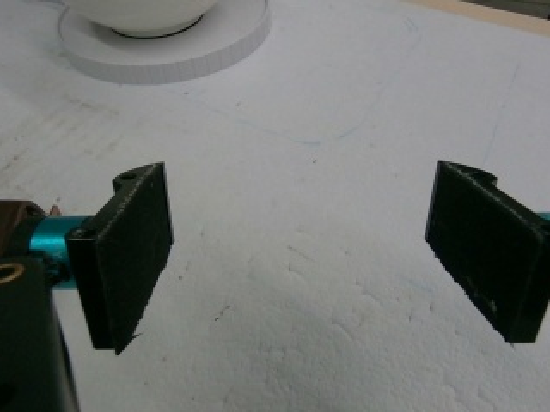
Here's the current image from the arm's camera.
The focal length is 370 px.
What's the camera depth reading for the white mat seen at [318, 155] (inches)? Round it. Estimated at 8 inches.
Work out how far point [90, 64] is from the camera's viewpoint. (Unit: inches) Round it. Close to 10 inches.
What is the depth value of point [487, 218] (inches)? Round it. Approximately 3 inches.
How far off is the white mat seen at [318, 155] from point [487, 218] (inches)? Round it. That's roughly 5 inches.
Distance of point [296, 62] from the lens (inches)? Round it. 10 inches or so.
distance camera point [52, 115]
(Unit: inches) Round it. 9 inches, roughly.
Pick the nearer of point [501, 320] and point [227, 52]. point [501, 320]
